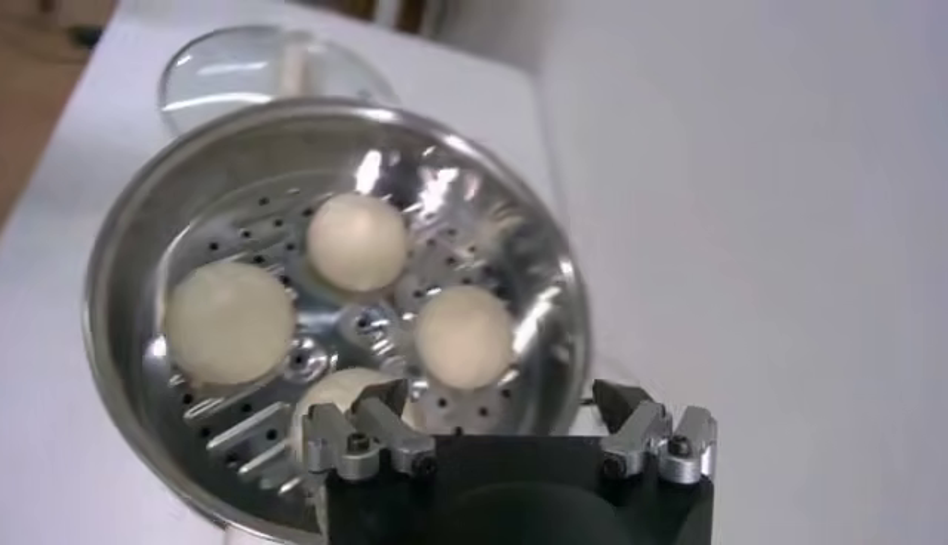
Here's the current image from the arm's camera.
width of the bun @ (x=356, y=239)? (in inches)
Around 2.9 inches across.
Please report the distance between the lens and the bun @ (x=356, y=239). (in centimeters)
34.7 centimeters.
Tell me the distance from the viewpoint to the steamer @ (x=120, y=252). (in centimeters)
The camera is 26.8 centimeters from the steamer @ (x=120, y=252).
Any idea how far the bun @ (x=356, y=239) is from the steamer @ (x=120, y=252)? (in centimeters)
About 13.8 centimeters, straight-line.
